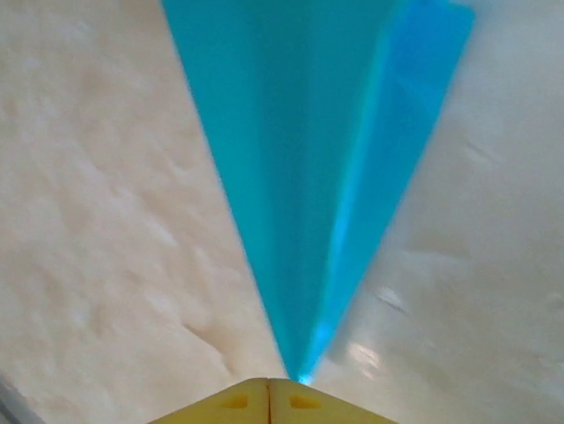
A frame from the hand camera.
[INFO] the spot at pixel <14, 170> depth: 0.212 m.
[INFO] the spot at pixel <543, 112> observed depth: 0.096 m.
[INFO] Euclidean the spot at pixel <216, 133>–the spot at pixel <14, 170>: 0.128 m.
